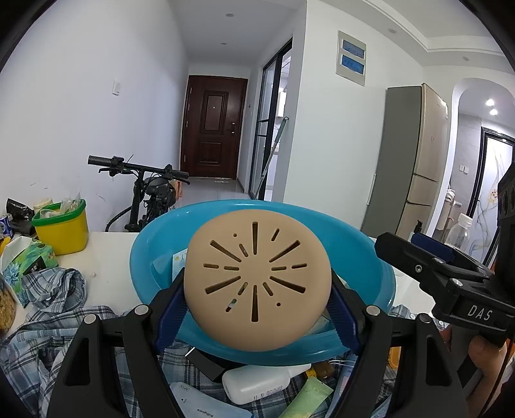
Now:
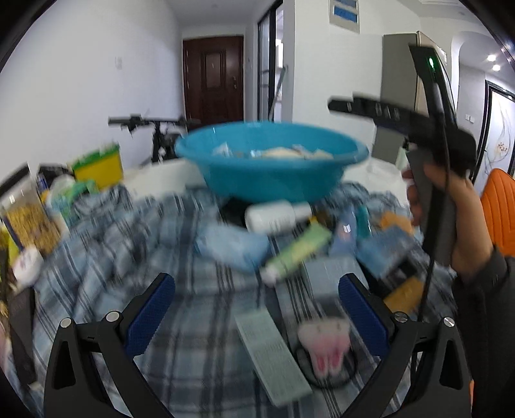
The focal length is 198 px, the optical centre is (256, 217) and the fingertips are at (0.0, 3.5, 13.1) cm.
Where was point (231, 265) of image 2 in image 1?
out of view
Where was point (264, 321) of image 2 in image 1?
out of view
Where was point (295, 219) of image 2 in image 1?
[290, 380]
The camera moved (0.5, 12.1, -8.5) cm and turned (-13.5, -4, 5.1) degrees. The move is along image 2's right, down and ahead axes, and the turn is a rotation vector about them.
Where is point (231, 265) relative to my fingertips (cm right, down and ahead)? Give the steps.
Same point in image 1: out of view, so can't triangulate
Estimated depth ≈ 21.3 cm
Right of the camera ≈ -2.8 cm
Down from the camera ≈ 5.4 cm
Offset = (right, down, depth) − fingertips = (-2.8, 5.4, 21.3) − (0.0, 3.5, 13.1) = (-2.8, 1.9, 8.2) cm
Between the fingers? no
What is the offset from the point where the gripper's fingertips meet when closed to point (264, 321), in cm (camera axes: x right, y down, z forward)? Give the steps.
Same point in image 1: out of view, so can't triangulate
Estimated depth ≈ 14.0 cm
Right of the camera ≈ 0.6 cm
Down from the camera ≈ 8.1 cm
Offset = (right, down, depth) − fingertips = (0.6, 8.1, 14.0) − (0.0, 3.5, 13.1) = (0.6, 4.6, 0.9) cm
Between the fingers? no
